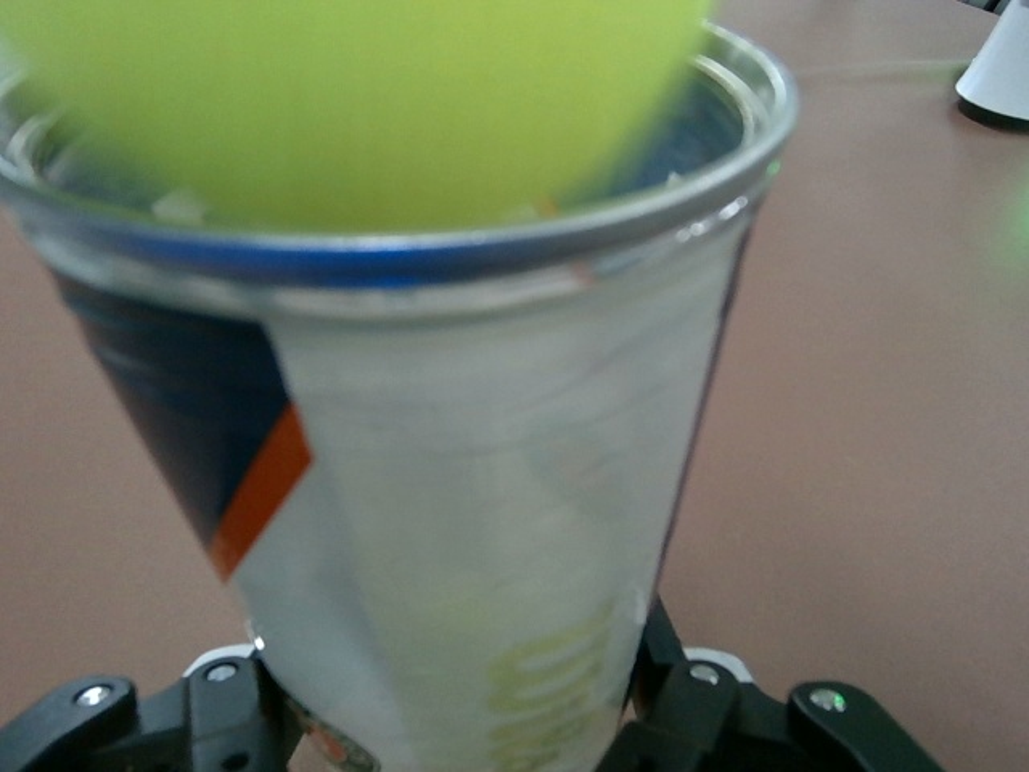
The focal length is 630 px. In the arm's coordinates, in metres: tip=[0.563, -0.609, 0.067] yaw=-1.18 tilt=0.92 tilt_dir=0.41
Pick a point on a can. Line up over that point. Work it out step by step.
Can: at (420, 438)
Going straight down, the gripper lands at: (498, 724)
Error right in the image ~ 0.002 m
Error up in the image ~ -0.028 m, after correcting for the viewing angle (in raw pixels, the point is above the landing spot)
Image right, in the arm's axes = (cos(yaw), sin(yaw)) = (cos(-1.18), sin(-1.18)) = (0.381, -0.925)
Image up, in the arm's axes = (-sin(yaw), cos(yaw)) = (0.925, 0.381)
Move = error right * image right + error up * image up = 0.002 * (0.381, -0.925) + (-0.028) * (0.925, 0.381) = (-0.025, -0.013) m
New position = tip + move = (0.563, -0.609) + (-0.025, -0.013) = (0.538, -0.622) m
Distance to move = sqrt((-0.025)**2 + (-0.013)**2) = 0.028 m
Lined up before moving (within 0.02 m)? 0.028 >= 0.02, so no
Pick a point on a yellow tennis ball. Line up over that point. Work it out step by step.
Yellow tennis ball: at (301, 113)
Going straight down, the gripper lands at: (498, 724)
Error right in the image ~ -0.019 m
Error up in the image ~ 0.026 m
Image right, in the arm's axes = (cos(yaw), sin(yaw)) = (cos(-1.18), sin(-1.18)) = (0.381, -0.925)
Image up, in the arm's axes = (-sin(yaw), cos(yaw)) = (0.925, 0.381)
Move = error right * image right + error up * image up = -0.019 * (0.381, -0.925) + 0.026 * (0.925, 0.381) = (0.017, 0.027) m
New position = tip + move = (0.563, -0.609) + (0.017, 0.027) = (0.580, -0.582) m
Distance to move = sqrt(0.017**2 + 0.027**2) = 0.032 m
Lined up before moving (within 0.02 m)? 0.032 >= 0.02, so no
